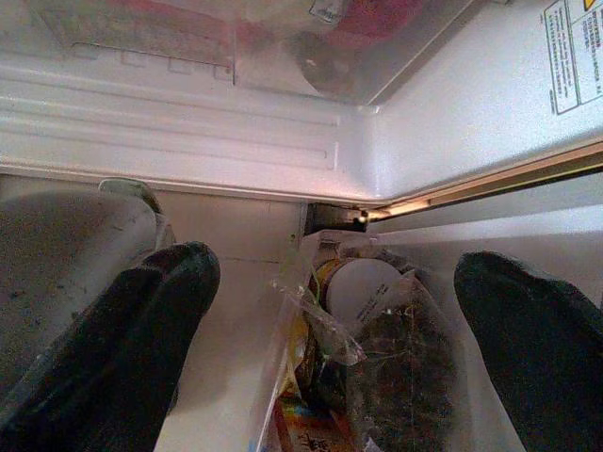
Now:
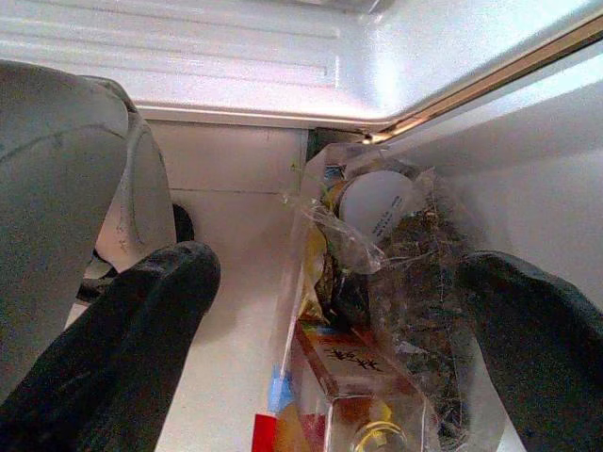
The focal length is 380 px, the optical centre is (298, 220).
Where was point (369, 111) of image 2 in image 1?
[366, 192]
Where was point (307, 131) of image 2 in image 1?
[306, 204]
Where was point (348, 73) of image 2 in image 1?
[345, 158]
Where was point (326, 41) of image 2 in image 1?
[326, 128]
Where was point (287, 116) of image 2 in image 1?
[286, 194]
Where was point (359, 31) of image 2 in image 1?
[358, 121]
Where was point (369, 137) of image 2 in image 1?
[365, 214]
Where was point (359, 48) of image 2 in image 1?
[357, 135]
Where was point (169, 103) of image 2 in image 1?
[174, 179]
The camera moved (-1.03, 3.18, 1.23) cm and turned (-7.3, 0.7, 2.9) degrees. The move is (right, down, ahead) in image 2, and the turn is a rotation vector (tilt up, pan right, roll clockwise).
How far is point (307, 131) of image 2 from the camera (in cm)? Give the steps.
In image 1: (306, 204)
Lens distortion: small
With the camera's turn undone = (306, 204) rotated by (7.3, -0.7, -2.9) degrees = (299, 155)
Parallax in y = 155 - 131 = 24 px
Pixels from centre = 155 - 220 = -65 px
Depth = (focal length · move down - pixels from centre · move ahead) / parallax = (380 · 3.18 - (-65) · 1.23) / 24 = (1208.4 - (-79.95)) / 24 = 1288.35 / 24 = 53.7 cm
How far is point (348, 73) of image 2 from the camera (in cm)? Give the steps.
In image 1: (345, 158)
Lens distortion: small
With the camera's turn undone = (345, 158) rotated by (7.3, -0.7, -2.9) degrees = (337, 105)
Parallax in y = 105 - 73 = 32 px
Pixels from centre = 105 - 220 = -115 px
Depth = (focal length · move down - pixels from centre · move ahead) / parallax = (380 · 3.18 - (-115) · 1.23) / 32 = (1208.4 - (-141.45)) / 32 = 1349.85 / 32 = 42.2 cm
